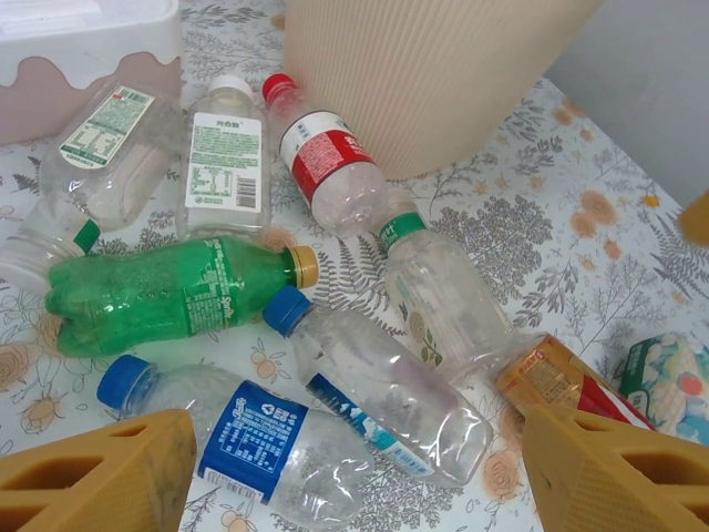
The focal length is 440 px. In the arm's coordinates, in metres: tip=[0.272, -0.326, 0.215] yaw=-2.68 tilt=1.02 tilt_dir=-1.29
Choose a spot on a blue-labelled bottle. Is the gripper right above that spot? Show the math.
Blue-labelled bottle: at (260, 438)
Spot straight below the gripper: (279, 488)
Gap right in the image ≈ -0.012 m
Gap up in the image ≈ 0.023 m
Image right, in the arm's axes = (cos(yaw), sin(yaw)) = (cos(-2.68), sin(-2.68)) = (-0.895, -0.445)
Image up, in the arm's axes = (-sin(yaw), cos(yaw)) = (0.445, -0.895)
Move = gap right · image right + gap up · image up = -0.012 · (-0.895, -0.445) + 0.023 · (0.445, -0.895) = (0.021, -0.015) m
Target = tip + move = (0.272, -0.326) + (0.021, -0.015) = (0.293, -0.341) m
Distance to move = √(0.021² + (-0.015)²) = 0.026 m
Lined up (within 0.02 m)? 0.026 ≥ 0.02, so no
